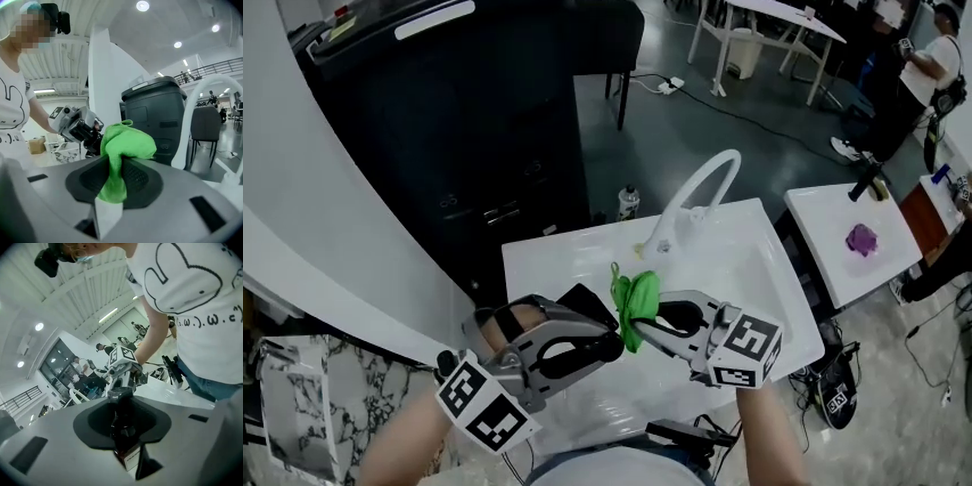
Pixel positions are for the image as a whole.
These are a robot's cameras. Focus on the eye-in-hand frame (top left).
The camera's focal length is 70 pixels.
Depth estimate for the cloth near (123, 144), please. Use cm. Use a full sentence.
Measured from the camera, the cloth near (123, 144) is 10.1 centimetres away.
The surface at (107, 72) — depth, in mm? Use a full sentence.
Seen from the camera, the surface at (107, 72) lies at a depth of 618 millimetres.
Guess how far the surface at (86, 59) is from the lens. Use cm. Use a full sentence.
Relative to the camera, the surface at (86, 59) sits at a depth of 140.9 centimetres.
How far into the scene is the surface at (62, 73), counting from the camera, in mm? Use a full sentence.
Seen from the camera, the surface at (62, 73) lies at a depth of 1706 millimetres.
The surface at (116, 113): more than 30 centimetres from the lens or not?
Yes
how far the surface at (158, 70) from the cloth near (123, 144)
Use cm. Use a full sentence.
The real-world distance between the surface at (158, 70) and the cloth near (123, 144) is approximately 639.3 centimetres.
